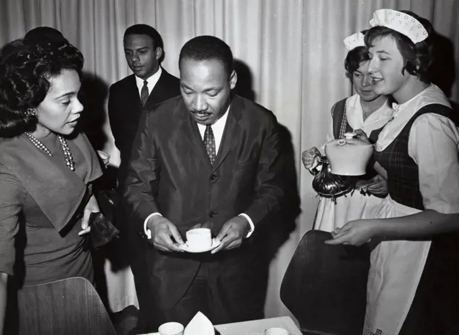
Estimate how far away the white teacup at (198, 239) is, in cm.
157.5
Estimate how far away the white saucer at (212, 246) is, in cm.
157.8
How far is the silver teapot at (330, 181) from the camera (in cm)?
240.4
